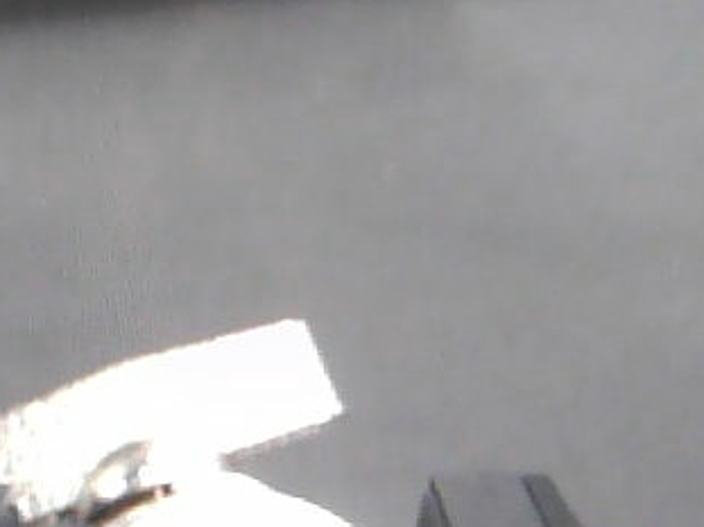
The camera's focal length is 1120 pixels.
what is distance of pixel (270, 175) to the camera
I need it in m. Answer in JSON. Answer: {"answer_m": 0.701}
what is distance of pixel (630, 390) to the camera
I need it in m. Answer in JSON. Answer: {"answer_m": 0.566}
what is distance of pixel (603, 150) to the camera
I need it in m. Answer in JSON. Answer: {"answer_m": 0.740}
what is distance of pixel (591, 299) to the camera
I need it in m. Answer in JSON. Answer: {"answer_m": 0.618}
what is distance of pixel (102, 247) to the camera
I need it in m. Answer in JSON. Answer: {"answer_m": 0.636}
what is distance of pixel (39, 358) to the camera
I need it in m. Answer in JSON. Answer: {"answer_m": 0.560}
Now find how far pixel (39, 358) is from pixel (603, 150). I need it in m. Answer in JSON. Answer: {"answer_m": 0.385}
